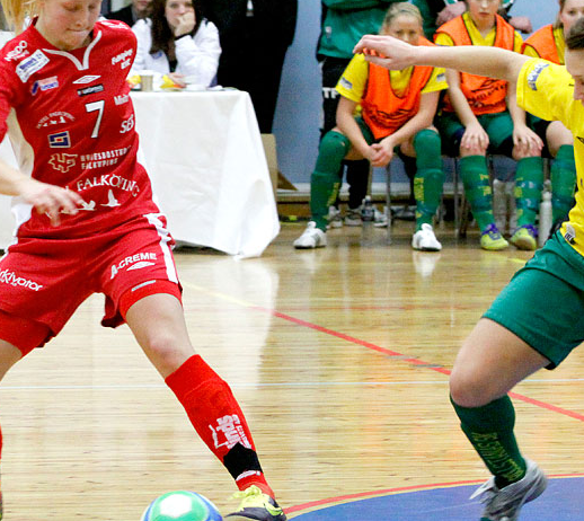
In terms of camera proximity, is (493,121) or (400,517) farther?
(493,121)

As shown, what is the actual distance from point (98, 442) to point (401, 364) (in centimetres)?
242

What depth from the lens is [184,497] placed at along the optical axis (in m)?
5.25

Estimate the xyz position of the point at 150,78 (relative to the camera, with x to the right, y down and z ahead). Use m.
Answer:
(-0.90, -1.16, 15.48)

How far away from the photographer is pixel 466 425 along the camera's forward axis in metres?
5.41

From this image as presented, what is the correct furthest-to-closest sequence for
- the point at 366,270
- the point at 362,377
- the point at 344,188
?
the point at 344,188, the point at 366,270, the point at 362,377

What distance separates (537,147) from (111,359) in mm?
6418

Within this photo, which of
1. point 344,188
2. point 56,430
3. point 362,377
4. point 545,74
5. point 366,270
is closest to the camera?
point 545,74

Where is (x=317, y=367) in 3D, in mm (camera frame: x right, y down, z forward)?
(98, 411, 9405)

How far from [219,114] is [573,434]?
8.27 meters

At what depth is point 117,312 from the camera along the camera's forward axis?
5618 mm

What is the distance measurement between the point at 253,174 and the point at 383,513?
973cm

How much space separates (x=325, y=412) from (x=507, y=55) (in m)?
2.38

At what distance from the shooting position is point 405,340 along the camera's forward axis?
10.5 metres

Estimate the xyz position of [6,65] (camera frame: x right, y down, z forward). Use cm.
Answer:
(-66, -45, 562)

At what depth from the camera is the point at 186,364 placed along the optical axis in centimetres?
534

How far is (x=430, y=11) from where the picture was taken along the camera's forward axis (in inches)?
735

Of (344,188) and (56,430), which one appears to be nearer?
(56,430)

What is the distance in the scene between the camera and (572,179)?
52.3 ft

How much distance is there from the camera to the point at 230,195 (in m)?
15.5

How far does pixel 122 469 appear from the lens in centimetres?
668

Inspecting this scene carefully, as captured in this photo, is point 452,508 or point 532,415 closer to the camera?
point 452,508

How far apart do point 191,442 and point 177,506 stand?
210cm
